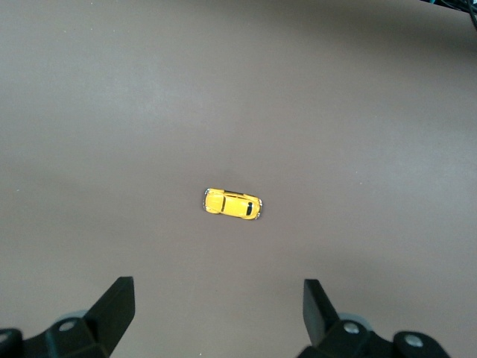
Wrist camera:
[request] Current distance from fingertips to the yellow beetle car?
[reply] 383 millimeters
